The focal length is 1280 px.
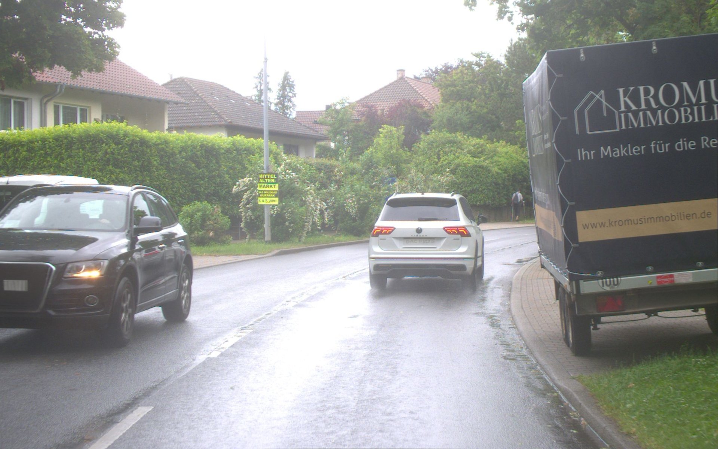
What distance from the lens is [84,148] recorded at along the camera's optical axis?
36.3 m

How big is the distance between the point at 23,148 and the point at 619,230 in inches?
1135

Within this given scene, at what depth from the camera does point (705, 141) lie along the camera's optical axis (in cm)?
1077

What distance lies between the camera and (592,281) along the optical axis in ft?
35.7

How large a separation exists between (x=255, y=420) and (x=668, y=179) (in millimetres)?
4262

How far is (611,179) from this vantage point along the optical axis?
10.9 metres

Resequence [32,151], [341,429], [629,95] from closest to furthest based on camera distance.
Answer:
[341,429]
[629,95]
[32,151]

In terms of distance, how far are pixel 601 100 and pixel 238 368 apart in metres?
3.99

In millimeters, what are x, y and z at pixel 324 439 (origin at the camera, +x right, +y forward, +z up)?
(-212, 8336, -1417)

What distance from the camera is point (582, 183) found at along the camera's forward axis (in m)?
10.9

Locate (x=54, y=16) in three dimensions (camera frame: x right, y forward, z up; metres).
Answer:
(-5.20, 22.09, 3.49)

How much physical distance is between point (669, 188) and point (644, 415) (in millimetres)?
2767

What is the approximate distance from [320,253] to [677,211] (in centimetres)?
2341

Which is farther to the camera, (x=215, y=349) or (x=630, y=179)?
(x=215, y=349)

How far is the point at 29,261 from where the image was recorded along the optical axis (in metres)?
12.9

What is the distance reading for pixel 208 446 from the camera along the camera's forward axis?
8010 millimetres

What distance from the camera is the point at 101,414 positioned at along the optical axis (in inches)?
360

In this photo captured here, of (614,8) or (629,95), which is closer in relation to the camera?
(629,95)

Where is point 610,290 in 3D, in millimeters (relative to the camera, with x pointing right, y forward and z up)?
(2161, 10908, -597)

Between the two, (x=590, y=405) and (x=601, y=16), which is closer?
(x=590, y=405)

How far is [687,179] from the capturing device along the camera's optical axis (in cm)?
1084

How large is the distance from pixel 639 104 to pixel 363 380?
332cm

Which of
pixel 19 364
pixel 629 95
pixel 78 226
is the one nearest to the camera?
pixel 629 95
